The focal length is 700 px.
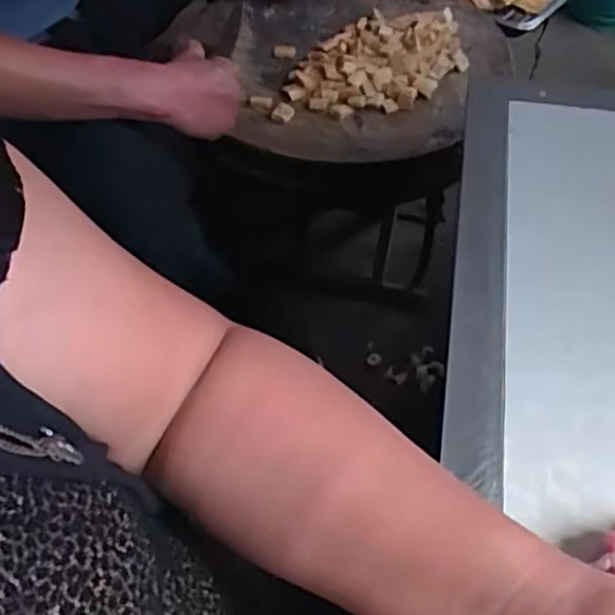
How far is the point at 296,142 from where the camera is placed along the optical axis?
2.659ft

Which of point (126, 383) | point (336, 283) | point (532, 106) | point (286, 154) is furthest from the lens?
point (336, 283)

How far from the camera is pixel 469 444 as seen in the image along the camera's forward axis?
0.429 meters

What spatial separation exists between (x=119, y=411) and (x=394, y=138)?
58.4 centimetres

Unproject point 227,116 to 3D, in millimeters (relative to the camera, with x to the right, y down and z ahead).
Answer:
(-81, -194, 709)

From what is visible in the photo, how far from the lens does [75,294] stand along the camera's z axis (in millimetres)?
282

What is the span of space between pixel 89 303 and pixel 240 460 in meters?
0.100

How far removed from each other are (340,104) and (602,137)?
36.4 centimetres

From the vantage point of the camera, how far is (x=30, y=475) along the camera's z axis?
0.255 meters

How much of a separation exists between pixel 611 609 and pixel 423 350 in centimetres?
80.7

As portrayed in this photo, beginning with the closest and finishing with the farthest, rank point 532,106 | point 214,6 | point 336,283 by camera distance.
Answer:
point 532,106 → point 214,6 → point 336,283

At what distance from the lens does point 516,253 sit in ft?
1.686

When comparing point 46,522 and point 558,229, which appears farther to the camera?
point 558,229

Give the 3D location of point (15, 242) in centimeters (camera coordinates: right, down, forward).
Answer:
(-10.0, -2.3, 25.0)

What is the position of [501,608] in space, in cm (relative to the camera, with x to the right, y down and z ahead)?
(7.7, 11.8, 28.0)

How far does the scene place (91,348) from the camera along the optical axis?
0.290 meters

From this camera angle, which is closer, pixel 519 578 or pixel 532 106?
pixel 519 578

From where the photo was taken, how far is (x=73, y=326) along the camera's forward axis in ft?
0.919

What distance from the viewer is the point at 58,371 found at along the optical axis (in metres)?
0.277

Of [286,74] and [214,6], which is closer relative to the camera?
[286,74]

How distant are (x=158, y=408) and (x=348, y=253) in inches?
33.13

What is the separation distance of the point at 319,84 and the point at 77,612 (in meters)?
0.719

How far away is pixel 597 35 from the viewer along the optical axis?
1.582m
